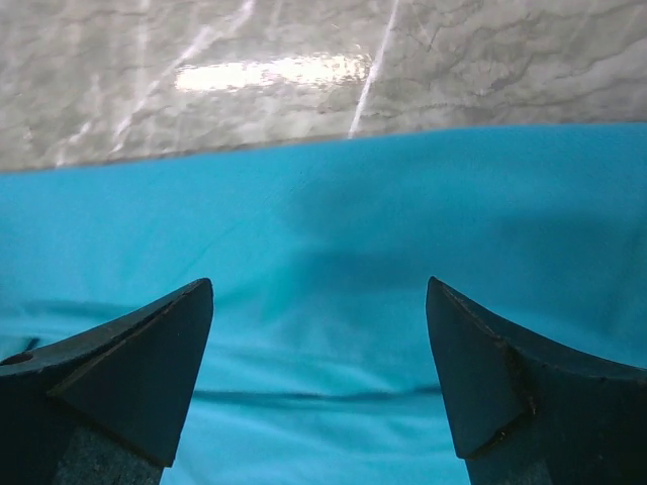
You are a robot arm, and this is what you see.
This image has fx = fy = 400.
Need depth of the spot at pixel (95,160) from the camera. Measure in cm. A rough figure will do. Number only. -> 21
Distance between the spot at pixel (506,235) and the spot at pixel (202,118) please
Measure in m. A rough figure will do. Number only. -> 0.14
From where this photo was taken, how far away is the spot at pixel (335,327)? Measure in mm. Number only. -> 197
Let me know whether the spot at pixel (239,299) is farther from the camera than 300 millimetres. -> no
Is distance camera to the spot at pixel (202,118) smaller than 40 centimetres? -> yes
